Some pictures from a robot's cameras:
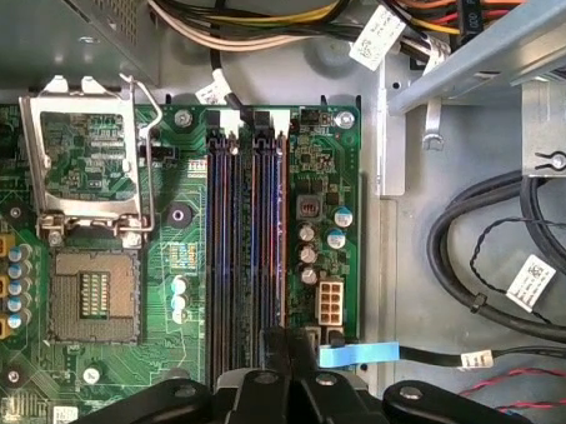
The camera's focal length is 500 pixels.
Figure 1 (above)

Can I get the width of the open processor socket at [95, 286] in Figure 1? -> 4.0 cm
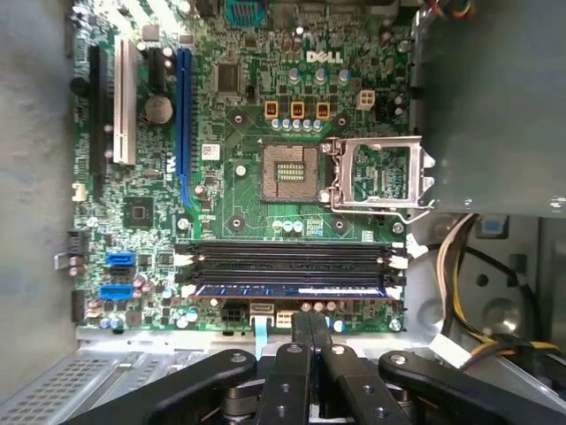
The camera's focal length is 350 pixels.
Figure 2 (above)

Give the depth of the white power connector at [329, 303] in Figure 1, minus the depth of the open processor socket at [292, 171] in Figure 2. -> -4.5 cm
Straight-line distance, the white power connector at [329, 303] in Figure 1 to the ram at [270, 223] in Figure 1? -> 4.2 cm
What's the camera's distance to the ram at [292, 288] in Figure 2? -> 24.4 cm
